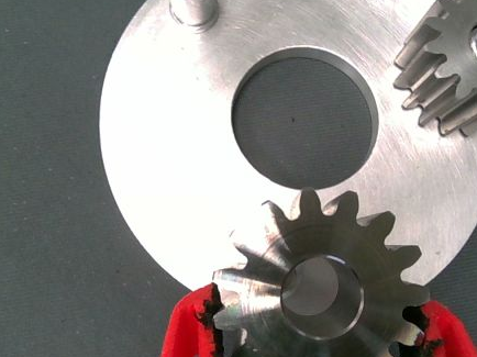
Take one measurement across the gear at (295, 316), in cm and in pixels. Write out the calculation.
True size ~ 3.3 cm
Opposite edges: (246, 354), (386, 248)
Size in the image = sqrt((386 - 246)**2 + (354 - 248)**2) = 176 px
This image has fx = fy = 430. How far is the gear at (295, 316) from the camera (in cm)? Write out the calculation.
Distance = focal length * true size / size in the image = 430 * 3.3 / 176 = 8.1 cm
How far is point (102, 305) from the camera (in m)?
0.13
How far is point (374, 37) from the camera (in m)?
0.14
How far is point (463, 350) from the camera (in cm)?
7.5
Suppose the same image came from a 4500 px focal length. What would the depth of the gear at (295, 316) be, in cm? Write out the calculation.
Distance = focal length * true size / size in the image = 4500 * 3.3 / 176 = 84.4 cm
